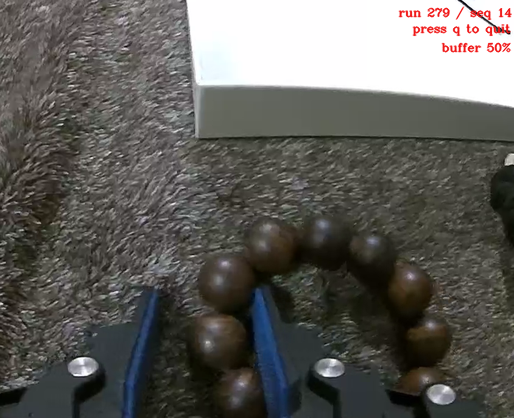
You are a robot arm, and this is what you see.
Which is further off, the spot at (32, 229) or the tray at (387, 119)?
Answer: the tray at (387, 119)
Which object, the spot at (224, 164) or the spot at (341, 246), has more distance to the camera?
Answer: the spot at (224, 164)
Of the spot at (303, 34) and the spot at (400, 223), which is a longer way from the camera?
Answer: the spot at (303, 34)
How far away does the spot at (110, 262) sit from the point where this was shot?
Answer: about 12.6 cm
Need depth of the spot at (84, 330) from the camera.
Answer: about 11.5 cm
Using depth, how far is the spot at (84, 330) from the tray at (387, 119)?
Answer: about 14.6 cm
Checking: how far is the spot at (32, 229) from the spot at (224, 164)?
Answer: about 7.9 cm
